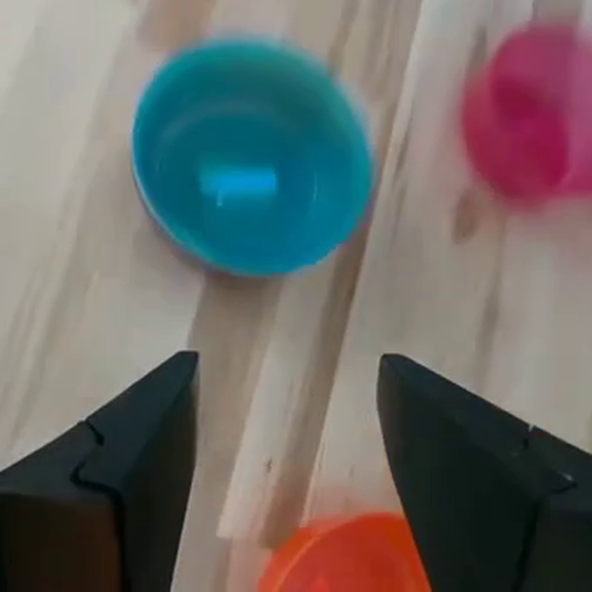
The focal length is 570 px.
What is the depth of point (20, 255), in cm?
29.1
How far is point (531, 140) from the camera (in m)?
0.394
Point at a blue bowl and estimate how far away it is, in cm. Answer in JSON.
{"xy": [249, 138], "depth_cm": 32.0}
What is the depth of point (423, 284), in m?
0.355
